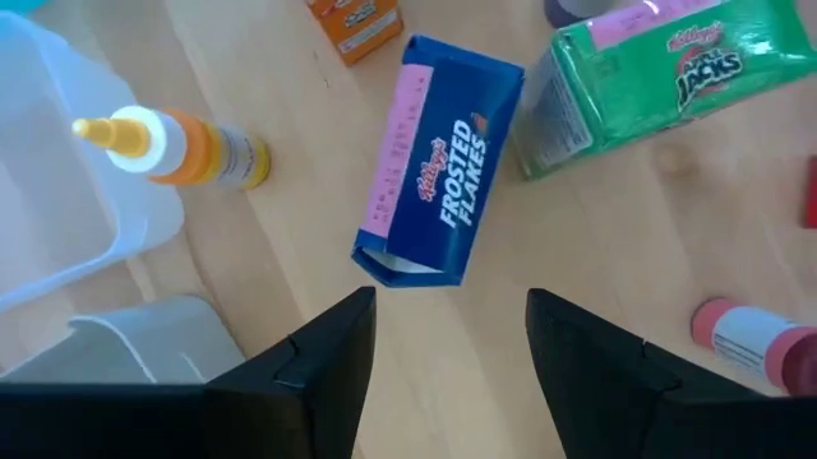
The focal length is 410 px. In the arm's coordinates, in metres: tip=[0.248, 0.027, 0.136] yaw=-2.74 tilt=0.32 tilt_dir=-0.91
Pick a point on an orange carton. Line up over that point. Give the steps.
Orange carton: at (356, 24)
Going straight down, the gripper lands at: (450, 289)
Offset right in the image ≈ -0.047 m
Offset up in the image ≈ 0.121 m
Image right, in the arm's axes = (cos(yaw), sin(yaw)) = (cos(-2.74), sin(-2.74)) = (-0.920, -0.391)
Image up, in the arm's axes = (-sin(yaw), cos(yaw)) = (0.391, -0.920)
Move = offset right × image right + offset up × image up = -0.047 × (-0.920, -0.391) + 0.121 × (0.391, -0.920) = (0.091, -0.093) m
Goal = tip + move = (0.248, 0.027) + (0.091, -0.093) = (0.339, -0.066) m
Distance to move = √(0.091² + (-0.093)²) = 0.130 m
Lined up before moving (within 0.02 m)? 0.130 ≥ 0.02, so no
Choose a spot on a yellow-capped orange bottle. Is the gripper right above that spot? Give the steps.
Yellow-capped orange bottle: at (179, 147)
Going straight down, the gripper lands at: (450, 289)
Offset right in the image ≈ -0.113 m
Offset up in the image ≈ 0.053 m
Image right, in the arm's axes = (cos(yaw), sin(yaw)) = (cos(-2.74), sin(-2.74)) = (-0.920, -0.391)
Image up, in the arm's axes = (-sin(yaw), cos(yaw)) = (0.391, -0.920)
Move = offset right × image right + offset up × image up = -0.113 × (-0.920, -0.391) + 0.053 × (0.391, -0.920) = (0.125, -0.005) m
Goal = tip + move = (0.248, 0.027) + (0.125, -0.005) = (0.373, 0.022) m
Distance to move = √(0.125² + (-0.005)²) = 0.125 m
Lined up (within 0.02 m)? 0.125 ≥ 0.02, so no
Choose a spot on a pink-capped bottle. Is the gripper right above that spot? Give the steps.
Pink-capped bottle: at (753, 333)
Going straight down, the gripper lands at: (450, 289)
Offset right in the image ≈ 0.152 m
Offset up in the image ≈ -0.035 m
Image right, in the arm's axes = (cos(yaw), sin(yaw)) = (cos(-2.74), sin(-2.74)) = (-0.920, -0.391)
Image up, in the arm's axes = (-sin(yaw), cos(yaw)) = (0.391, -0.920)
Move = offset right × image right + offset up × image up = 0.152 × (-0.920, -0.391) + (-0.035) × (0.391, -0.920) = (-0.154, -0.027) m
Goal = tip + move = (0.248, 0.027) + (-0.154, -0.027) = (0.094, 0.000) m
Distance to move = √((-0.154)² + (-0.027)²) = 0.156 m
Lined up (within 0.02 m)? 0.156 ≥ 0.02, so no
